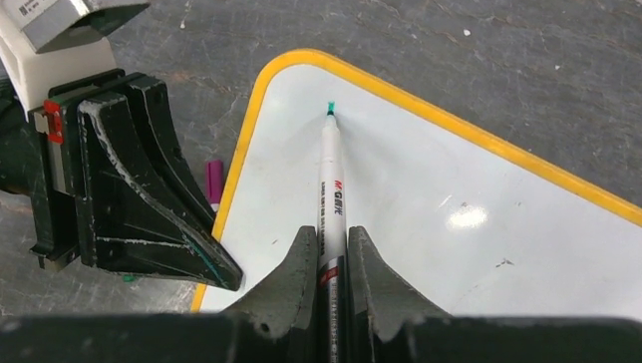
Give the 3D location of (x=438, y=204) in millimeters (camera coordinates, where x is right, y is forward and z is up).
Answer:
(53, 191, -11)

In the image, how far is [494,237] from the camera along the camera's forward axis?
0.618 feet

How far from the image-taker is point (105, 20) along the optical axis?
0.634 ft

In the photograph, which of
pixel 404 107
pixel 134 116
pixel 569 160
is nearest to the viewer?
pixel 404 107

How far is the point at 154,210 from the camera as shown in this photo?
22.9cm

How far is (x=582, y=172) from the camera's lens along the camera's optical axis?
1.307 feet

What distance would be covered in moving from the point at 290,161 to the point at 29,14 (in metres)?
0.121

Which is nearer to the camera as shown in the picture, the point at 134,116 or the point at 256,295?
the point at 256,295

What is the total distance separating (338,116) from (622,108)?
37.4 centimetres

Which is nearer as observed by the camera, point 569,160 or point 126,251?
point 126,251

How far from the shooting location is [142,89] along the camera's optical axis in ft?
0.732

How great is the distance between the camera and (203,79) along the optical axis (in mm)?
423

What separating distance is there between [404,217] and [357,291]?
114 mm

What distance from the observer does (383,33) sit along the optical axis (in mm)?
435

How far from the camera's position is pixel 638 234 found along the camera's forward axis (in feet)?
0.550

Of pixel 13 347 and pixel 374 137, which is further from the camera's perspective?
pixel 374 137

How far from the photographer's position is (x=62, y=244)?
0.751ft

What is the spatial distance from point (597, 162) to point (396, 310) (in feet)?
1.351

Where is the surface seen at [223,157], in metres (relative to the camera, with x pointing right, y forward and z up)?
(-0.089, 0.404, 0.023)

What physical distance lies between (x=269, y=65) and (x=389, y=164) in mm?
67

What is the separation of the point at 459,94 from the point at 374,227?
0.858 feet

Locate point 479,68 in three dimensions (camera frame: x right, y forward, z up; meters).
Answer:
(0.159, 0.425, 0.114)

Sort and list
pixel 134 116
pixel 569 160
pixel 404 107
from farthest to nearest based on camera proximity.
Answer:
1. pixel 569 160
2. pixel 134 116
3. pixel 404 107
